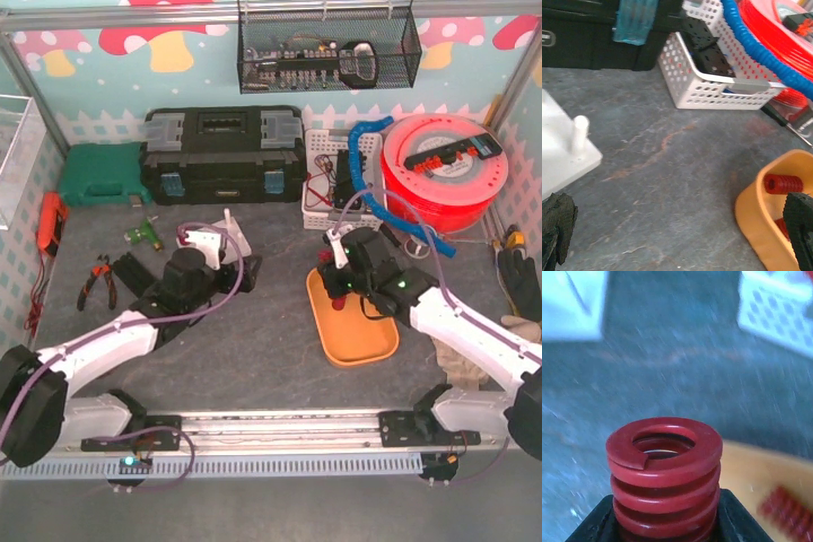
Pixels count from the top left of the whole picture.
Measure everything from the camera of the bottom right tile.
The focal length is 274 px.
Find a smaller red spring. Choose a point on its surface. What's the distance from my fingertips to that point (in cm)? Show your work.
Where the fingertips would meet: pixel (661, 505), depth ~ 9.6 cm
Smaller red spring: pixel (795, 519), depth ~ 20.1 cm
Forward = object depth - fingertip depth = 20.1 - 9.6 = 10.5 cm
Right of the fingertips ~ 10.1 cm
Down from the fingertips ~ 4.7 cm
Distance = sqrt(forward**2 + right**2 + down**2) = sqrt(10.5**2 + 10.1**2 + 4.7**2) = 15.3 cm
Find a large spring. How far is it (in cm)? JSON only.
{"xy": [664, 475], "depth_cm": 6.7}
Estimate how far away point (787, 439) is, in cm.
24.9
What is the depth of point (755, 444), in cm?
25.0
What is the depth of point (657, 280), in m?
0.329
